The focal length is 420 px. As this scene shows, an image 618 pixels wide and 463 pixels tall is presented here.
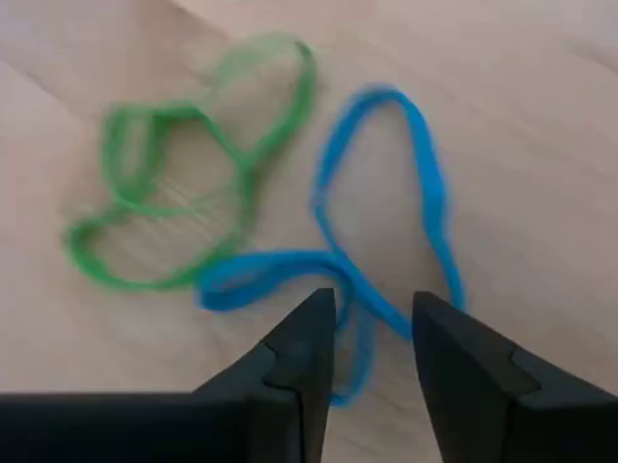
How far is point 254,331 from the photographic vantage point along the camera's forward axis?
0.404 ft

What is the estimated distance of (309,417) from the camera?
0.215 ft

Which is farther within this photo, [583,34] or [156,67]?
[156,67]

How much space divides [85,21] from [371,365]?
14.7cm

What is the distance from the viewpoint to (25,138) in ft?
0.48

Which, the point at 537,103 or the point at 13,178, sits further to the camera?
the point at 13,178

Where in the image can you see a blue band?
(383,220)

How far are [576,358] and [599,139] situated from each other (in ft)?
0.20

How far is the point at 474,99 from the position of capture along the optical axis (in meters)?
0.12

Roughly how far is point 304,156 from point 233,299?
47 mm

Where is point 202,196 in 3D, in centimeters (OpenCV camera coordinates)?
(-3.2, -1.1, 13.1)

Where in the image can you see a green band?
[182, 187]

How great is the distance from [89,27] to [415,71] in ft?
0.36

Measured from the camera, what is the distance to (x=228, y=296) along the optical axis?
12.5 cm

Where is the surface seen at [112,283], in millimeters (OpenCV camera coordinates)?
(-61, 16, 134)

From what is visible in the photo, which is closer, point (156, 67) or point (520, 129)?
point (520, 129)

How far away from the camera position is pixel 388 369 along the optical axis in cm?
11.5

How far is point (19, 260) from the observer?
0.14m

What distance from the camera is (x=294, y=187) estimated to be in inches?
4.93
